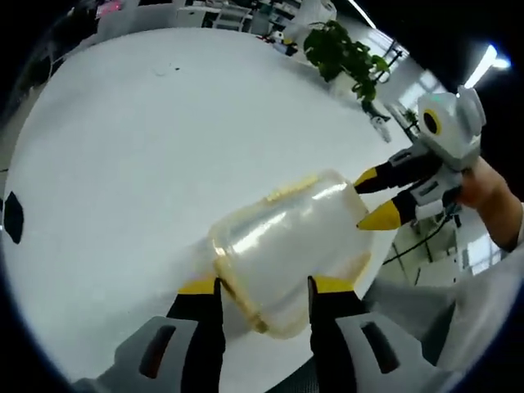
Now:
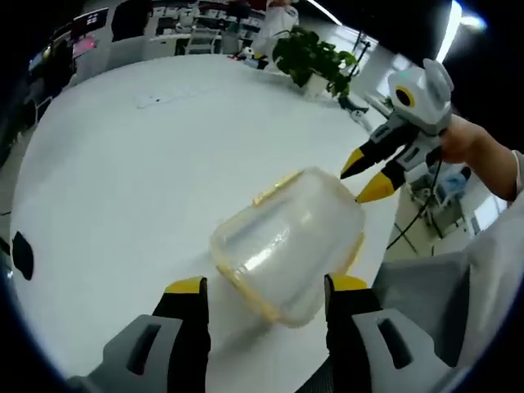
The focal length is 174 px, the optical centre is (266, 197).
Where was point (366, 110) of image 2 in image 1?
[387, 119]
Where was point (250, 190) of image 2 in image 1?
[260, 183]
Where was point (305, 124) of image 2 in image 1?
[326, 122]
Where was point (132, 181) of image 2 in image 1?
[136, 154]
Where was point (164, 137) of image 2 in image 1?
[177, 111]
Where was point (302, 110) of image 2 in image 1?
[325, 106]
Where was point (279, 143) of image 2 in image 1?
[297, 137]
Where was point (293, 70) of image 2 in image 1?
[322, 63]
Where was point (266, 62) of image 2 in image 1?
[295, 50]
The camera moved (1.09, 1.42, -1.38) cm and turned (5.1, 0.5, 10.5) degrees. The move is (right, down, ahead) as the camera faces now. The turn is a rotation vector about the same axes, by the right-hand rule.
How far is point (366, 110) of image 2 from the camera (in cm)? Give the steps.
In image 1: (387, 119)
Lens distortion: too large to triangulate
Depth by eye ≈ 71.0 cm
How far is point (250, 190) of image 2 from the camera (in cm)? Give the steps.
In image 1: (260, 183)
Lens distortion: small
Without the rotation = (260, 183) rotated by (-5.1, -0.5, -10.5) degrees = (257, 200)
Shift in y = 200 - 190 = 10 px
Pixels from centre = 200 - 197 = 3 px
Depth = (focal length × move down - pixels from centre × move ahead) / shift = (174 × 1.42 - 3 × (-1.38)) / 10 = (247.08 - (-4.14)) / 10 = 251.22 / 10 = 25.1 cm
